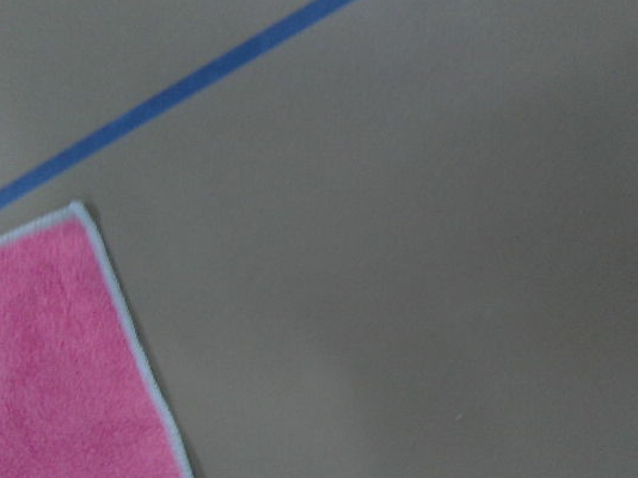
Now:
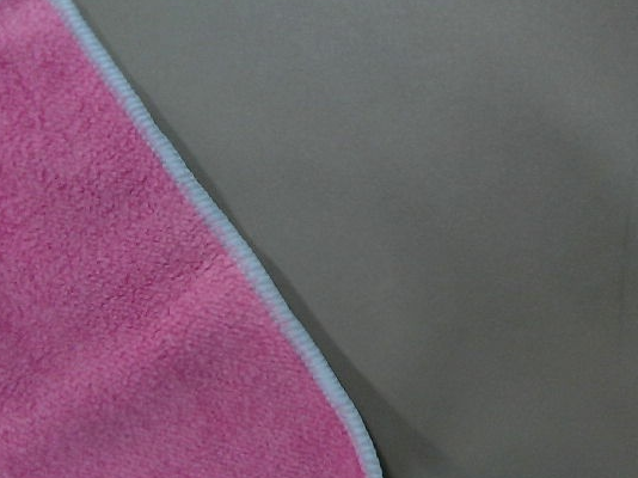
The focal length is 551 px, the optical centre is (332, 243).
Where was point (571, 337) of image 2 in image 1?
out of view
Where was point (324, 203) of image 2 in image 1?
[224, 420]
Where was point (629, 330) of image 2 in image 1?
out of view
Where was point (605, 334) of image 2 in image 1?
out of view
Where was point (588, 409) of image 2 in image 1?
out of view
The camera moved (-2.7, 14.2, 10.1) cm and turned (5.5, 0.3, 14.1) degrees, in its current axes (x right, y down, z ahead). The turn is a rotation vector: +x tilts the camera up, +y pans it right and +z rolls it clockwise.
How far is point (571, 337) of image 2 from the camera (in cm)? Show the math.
Same point in image 1: out of view, so can't triangulate
Depth by eye ≈ 16.0 cm
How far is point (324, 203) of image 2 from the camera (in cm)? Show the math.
Same point in image 1: (224, 420)
Lens distortion: small
Without the rotation = (224, 420) rotated by (-5.5, -0.3, -14.1) degrees = (272, 503)
Shift in y = 503 - 203 = 300 px
Pixels from centre = 503 - 243 = 260 px
Depth = (focal length × move down - pixels from centre × move ahead) / shift = (551 × 14.2 - 260 × 10.1) / 300 = (7824.2 - 2626) / 300 = 5198.2 / 300 = 17.3 cm
